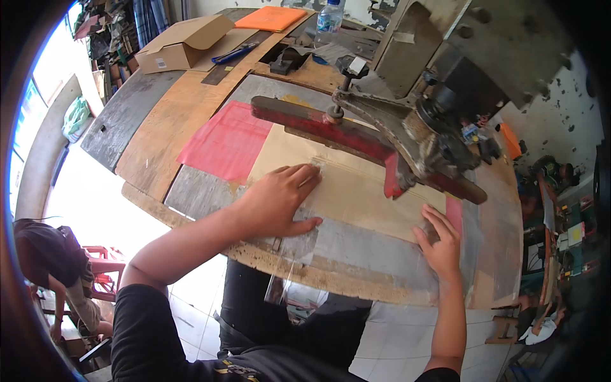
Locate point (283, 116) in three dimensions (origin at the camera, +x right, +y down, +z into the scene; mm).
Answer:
(-40, -108, 275)

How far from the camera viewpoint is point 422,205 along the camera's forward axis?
38.9cm

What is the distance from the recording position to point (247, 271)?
44.9 centimetres

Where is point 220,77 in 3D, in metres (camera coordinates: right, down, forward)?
(-0.247, -0.305, 0.431)

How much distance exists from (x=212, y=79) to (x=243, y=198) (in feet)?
1.284

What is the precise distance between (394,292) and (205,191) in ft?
1.340

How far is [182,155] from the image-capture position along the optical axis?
1.129 feet

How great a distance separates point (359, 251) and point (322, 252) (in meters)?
0.070

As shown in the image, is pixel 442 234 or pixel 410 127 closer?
pixel 410 127

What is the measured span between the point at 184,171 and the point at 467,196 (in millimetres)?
571

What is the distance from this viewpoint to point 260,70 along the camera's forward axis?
46.4 cm

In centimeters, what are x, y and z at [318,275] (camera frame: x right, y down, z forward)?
(1.3, 14.7, 31.4)

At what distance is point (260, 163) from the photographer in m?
0.361

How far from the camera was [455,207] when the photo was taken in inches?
16.09

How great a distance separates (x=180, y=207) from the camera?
1.002 feet

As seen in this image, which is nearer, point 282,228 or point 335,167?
point 282,228

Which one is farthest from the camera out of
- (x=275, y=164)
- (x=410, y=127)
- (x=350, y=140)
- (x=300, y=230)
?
(x=275, y=164)

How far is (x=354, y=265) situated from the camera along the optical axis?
1.064ft

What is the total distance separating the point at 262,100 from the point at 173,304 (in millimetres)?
1362

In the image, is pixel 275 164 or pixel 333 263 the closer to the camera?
pixel 333 263

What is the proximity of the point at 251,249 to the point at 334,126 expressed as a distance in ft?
0.782

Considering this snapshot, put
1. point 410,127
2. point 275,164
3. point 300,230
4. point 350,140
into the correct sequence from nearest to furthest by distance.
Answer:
1. point 410,127
2. point 350,140
3. point 300,230
4. point 275,164

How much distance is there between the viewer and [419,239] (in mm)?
349
